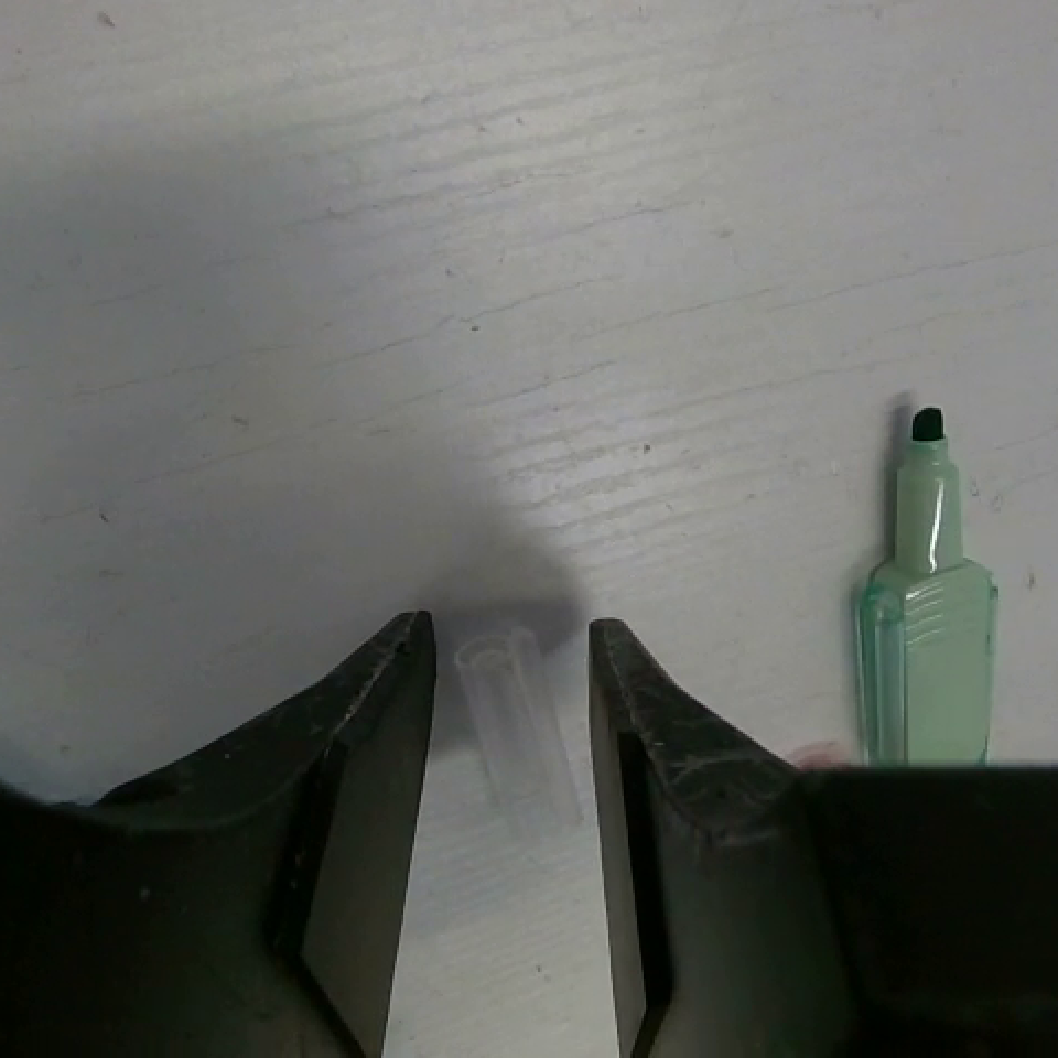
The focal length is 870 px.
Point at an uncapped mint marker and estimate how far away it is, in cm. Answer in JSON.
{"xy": [926, 629], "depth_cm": 16.5}
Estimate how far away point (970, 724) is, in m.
0.176
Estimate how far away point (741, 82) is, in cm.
13.5
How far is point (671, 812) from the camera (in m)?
0.068
